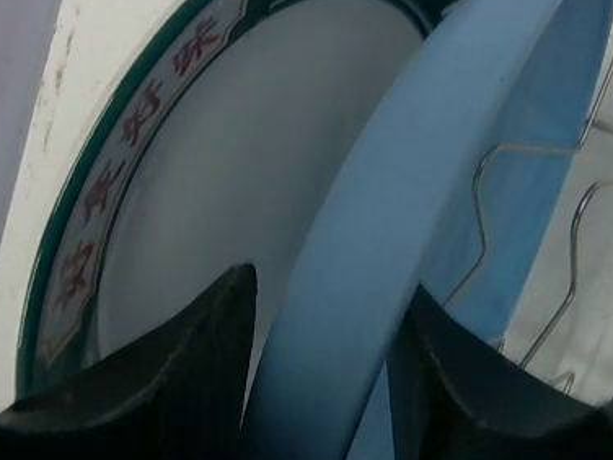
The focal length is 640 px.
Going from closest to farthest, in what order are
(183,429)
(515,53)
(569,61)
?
(183,429) < (515,53) < (569,61)

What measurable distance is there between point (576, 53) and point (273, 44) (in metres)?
0.101

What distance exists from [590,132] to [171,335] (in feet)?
0.700

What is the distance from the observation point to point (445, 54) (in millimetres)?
112

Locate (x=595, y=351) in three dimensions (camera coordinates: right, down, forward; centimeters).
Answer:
(12.3, 5.2, 26.5)

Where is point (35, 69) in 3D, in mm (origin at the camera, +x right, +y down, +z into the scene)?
(-185, -110, 441)

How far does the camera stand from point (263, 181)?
7.05 inches

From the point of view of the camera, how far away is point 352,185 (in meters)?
0.105

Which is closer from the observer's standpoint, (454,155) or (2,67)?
(454,155)

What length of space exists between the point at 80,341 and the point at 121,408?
8.3cm

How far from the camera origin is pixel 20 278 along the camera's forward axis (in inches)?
18.81

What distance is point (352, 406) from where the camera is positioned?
9.4 centimetres

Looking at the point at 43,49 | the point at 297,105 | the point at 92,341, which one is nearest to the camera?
the point at 92,341

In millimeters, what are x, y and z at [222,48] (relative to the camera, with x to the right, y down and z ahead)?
(-19, -41, 142)

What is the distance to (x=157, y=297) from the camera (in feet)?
0.545

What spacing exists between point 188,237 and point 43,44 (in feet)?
1.082

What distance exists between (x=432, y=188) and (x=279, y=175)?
89 millimetres

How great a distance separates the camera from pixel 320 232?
0.105 metres

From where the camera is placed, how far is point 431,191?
98mm

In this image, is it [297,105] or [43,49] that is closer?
[297,105]

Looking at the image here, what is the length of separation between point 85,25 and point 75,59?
0.023 m

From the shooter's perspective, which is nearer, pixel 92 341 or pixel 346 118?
pixel 92 341

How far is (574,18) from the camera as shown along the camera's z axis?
0.178 meters
